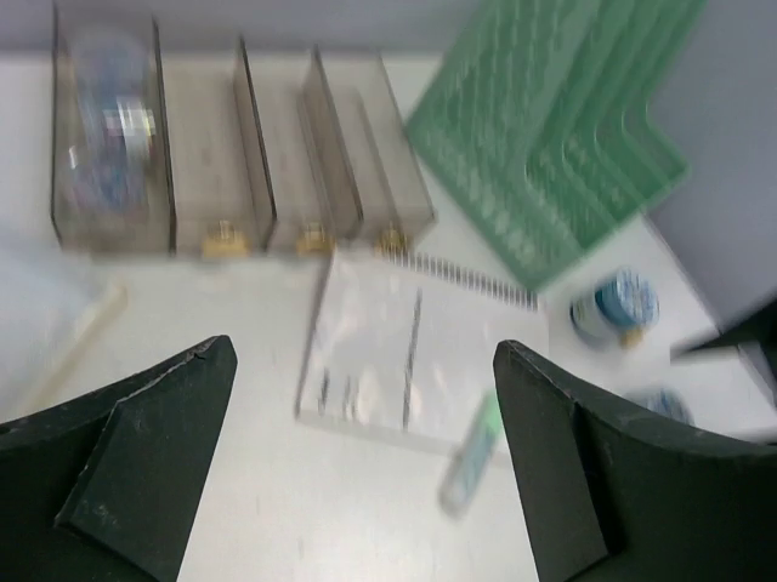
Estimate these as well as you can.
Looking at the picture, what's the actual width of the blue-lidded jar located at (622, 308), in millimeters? 63 mm
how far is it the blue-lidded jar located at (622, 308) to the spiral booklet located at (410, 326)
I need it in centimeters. 23.5 cm
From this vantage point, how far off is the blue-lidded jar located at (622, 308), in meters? 0.507 m
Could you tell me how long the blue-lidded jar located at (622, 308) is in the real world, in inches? 3.7 in
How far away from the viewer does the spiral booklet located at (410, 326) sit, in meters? 0.459 m
